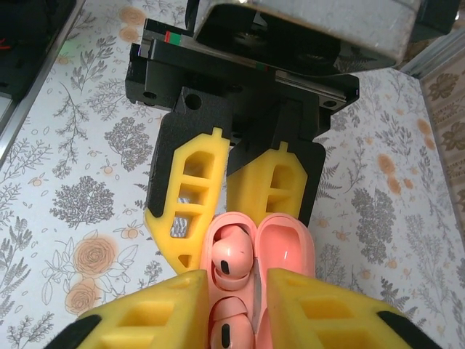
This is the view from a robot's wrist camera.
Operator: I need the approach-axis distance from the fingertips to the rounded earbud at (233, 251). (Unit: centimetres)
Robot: Around 0.8 centimetres
